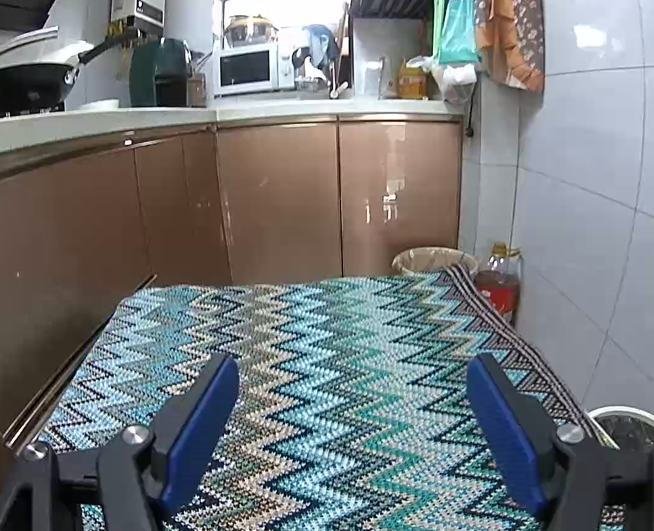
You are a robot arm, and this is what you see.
How far away does the zigzag-patterned tablecloth at (x=333, y=396) sit from the point where this was shot?
I'd say 38.7 centimeters.
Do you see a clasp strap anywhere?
No.
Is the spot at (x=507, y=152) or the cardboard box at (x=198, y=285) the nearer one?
No cardboard box in view, so I can't say.
